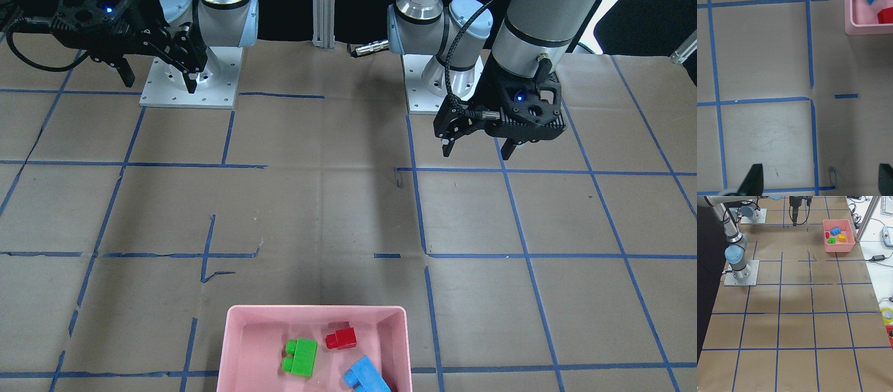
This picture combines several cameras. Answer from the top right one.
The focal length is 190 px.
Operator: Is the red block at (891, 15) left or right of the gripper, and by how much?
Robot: Right: 180 mm
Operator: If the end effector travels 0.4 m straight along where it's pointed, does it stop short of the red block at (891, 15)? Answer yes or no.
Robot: No
